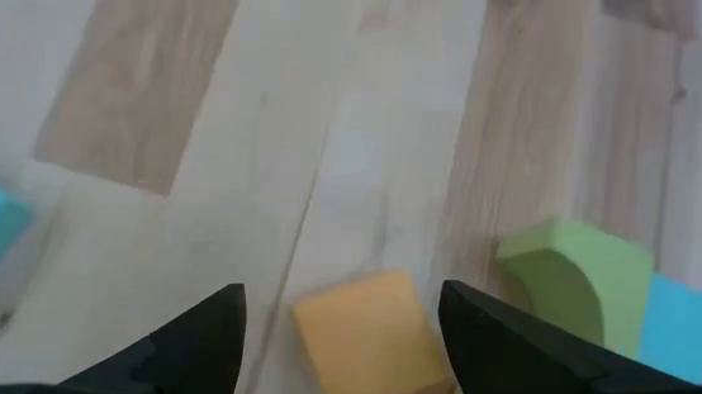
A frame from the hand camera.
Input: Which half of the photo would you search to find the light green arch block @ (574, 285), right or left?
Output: right
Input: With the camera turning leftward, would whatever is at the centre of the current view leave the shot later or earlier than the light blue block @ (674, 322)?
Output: later
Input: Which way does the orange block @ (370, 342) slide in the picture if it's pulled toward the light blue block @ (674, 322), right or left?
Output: right
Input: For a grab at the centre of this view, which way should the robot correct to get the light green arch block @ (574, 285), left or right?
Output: right
